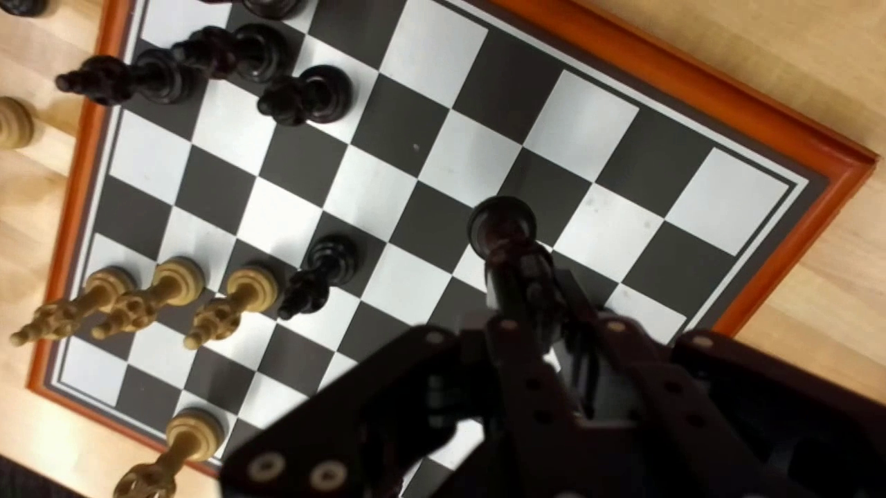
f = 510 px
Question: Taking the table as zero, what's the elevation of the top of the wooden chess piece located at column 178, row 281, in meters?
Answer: 0.070 m.

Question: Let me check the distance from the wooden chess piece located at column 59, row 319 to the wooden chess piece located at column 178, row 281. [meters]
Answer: 0.058 m.

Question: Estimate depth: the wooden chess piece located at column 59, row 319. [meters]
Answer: 0.263 m.

